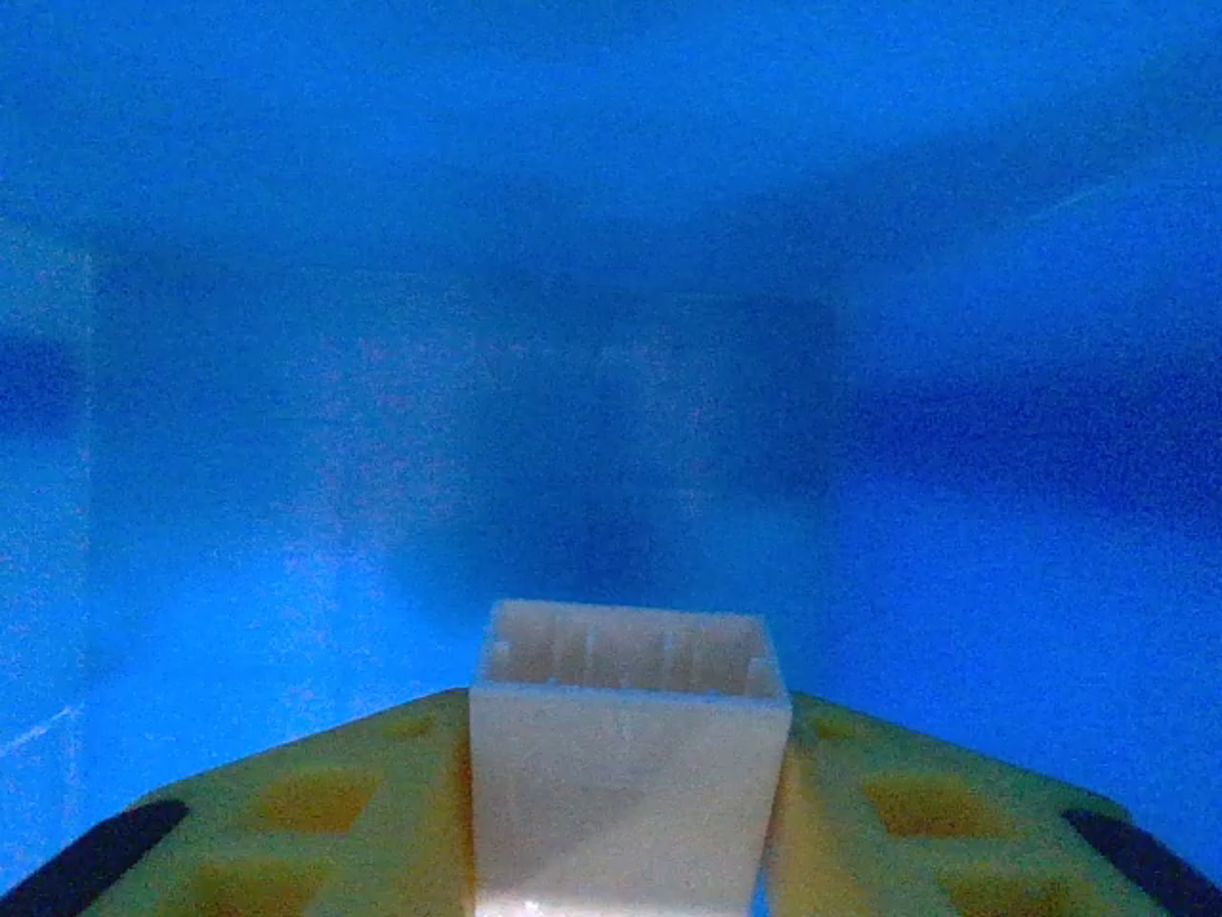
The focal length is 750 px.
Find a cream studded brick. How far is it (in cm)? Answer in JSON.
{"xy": [631, 755], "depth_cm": 7.9}
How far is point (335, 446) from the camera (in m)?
0.12
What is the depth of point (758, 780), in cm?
7.8
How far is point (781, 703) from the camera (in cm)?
7.6
